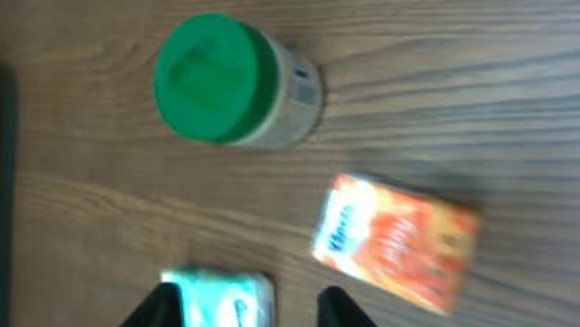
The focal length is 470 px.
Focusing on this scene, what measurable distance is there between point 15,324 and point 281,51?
0.386m

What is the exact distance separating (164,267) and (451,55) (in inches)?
9.71

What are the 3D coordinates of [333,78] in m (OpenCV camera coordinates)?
(0.026, -0.053, 0.292)

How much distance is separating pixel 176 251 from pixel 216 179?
0.065 metres

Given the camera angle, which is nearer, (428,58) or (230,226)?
(428,58)

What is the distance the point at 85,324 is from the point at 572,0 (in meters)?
0.410

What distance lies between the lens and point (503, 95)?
9.79 inches

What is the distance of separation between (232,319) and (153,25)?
23.0cm

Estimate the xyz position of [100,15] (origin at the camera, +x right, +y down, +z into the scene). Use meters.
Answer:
(-0.166, -0.130, 0.390)

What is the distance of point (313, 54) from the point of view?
298mm

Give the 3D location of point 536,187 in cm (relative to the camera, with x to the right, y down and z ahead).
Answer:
(12.2, 1.2, 24.2)

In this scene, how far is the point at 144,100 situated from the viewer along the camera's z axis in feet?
1.192

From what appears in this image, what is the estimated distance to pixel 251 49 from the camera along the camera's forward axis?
22.1cm

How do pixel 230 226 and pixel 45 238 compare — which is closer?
pixel 230 226

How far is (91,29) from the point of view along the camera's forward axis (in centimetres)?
39.5

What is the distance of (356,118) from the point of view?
28.5 cm

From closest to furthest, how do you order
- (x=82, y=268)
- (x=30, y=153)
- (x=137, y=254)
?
(x=137, y=254)
(x=82, y=268)
(x=30, y=153)

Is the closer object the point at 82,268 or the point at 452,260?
the point at 452,260

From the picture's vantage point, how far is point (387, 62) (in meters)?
0.276

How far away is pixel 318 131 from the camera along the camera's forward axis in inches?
11.63

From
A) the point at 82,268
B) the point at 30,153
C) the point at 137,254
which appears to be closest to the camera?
the point at 137,254

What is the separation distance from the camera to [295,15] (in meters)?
0.304

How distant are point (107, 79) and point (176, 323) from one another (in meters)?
0.341
